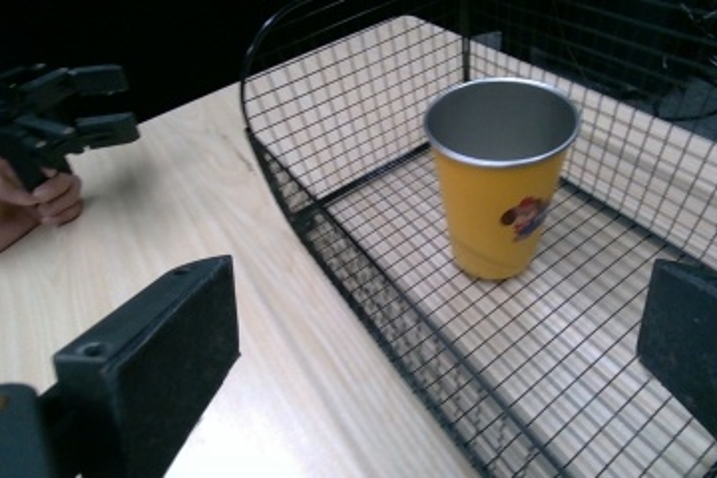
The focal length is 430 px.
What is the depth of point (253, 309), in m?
0.324
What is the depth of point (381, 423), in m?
0.255
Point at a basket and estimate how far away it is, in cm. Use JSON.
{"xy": [301, 212], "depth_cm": 37.2}
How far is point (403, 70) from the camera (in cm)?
54.0
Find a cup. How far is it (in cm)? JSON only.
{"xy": [500, 190], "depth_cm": 23.0}
